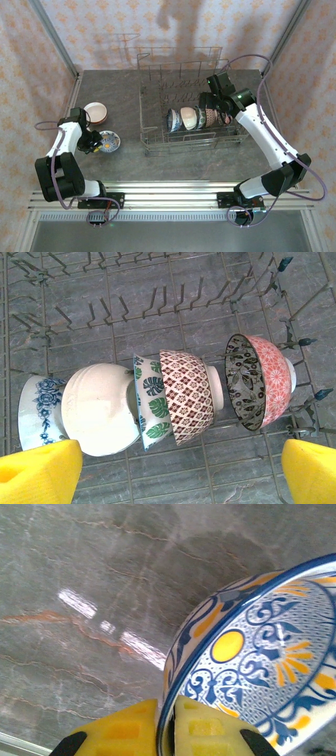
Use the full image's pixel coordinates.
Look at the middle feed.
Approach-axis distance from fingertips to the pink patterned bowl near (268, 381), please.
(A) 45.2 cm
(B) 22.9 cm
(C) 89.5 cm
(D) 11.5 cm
D
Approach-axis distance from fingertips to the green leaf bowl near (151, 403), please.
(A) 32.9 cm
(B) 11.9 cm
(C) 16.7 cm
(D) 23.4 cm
B
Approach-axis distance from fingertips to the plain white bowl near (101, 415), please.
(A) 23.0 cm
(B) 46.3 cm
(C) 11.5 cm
C
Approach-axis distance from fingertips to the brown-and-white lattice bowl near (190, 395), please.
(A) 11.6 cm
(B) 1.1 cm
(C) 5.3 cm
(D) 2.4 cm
A
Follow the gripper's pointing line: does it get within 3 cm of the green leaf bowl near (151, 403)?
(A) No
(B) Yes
A
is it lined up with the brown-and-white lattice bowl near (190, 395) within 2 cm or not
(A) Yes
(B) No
B
